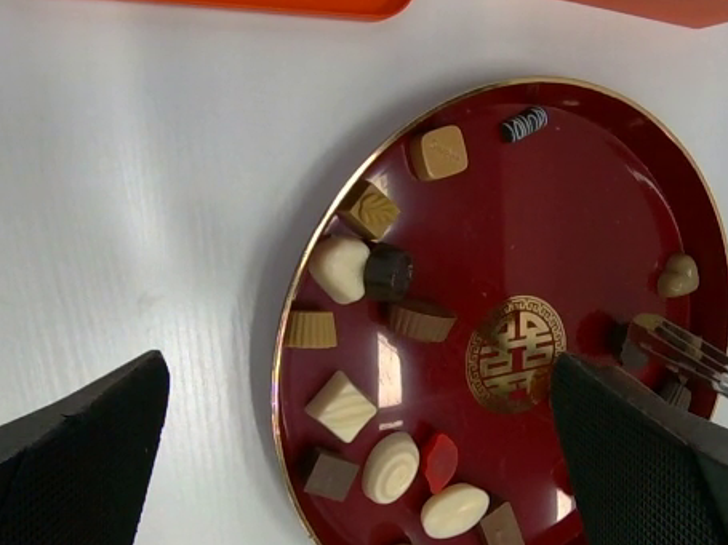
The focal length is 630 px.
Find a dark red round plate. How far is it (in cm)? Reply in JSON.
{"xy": [612, 211], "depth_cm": 37.4}
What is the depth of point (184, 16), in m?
0.264
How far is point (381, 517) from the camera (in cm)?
34.0
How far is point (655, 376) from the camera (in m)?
0.410
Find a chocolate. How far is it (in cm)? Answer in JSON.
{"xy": [388, 465], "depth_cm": 32.7}
